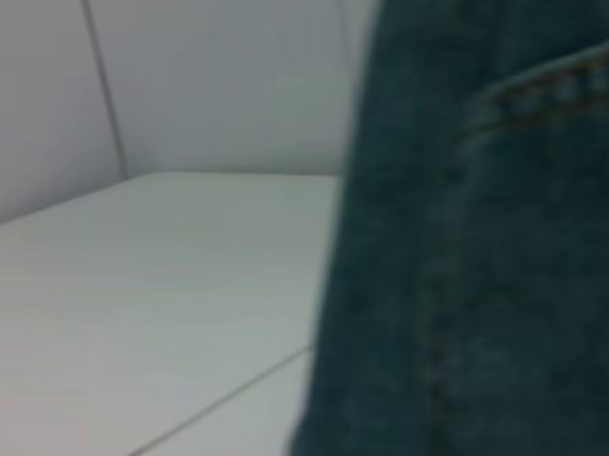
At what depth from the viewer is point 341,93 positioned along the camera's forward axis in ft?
2.935

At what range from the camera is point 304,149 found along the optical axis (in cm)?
95.1

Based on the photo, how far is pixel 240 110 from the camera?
0.996m

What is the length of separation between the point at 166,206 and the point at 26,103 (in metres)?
0.233

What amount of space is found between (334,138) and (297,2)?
15.1 centimetres

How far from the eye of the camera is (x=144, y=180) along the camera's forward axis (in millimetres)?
1085

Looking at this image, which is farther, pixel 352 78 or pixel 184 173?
pixel 184 173

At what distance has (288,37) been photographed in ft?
3.008

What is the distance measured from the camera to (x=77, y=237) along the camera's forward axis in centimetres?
85.4

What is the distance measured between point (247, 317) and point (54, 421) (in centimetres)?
14.8

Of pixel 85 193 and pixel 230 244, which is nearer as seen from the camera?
pixel 230 244

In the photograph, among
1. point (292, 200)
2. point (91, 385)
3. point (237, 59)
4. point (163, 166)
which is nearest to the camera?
point (91, 385)

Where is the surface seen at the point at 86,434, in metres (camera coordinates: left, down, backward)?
(0.115, 0.109, -0.435)

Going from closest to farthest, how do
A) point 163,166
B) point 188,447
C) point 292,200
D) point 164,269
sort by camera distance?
point 188,447 → point 164,269 → point 292,200 → point 163,166

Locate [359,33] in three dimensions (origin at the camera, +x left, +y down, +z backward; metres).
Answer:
(-0.055, -0.198, -0.857)

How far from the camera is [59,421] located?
45.6 centimetres

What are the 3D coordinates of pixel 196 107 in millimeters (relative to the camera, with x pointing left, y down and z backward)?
(135, -151, -1038)

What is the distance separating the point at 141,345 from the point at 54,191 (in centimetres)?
54.7

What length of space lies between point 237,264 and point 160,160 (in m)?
0.472

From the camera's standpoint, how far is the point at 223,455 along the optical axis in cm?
39.4

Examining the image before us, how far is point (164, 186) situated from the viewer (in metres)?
1.020

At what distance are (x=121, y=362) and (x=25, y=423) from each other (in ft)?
0.253

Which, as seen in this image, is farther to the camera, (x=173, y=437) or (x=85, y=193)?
(x=85, y=193)
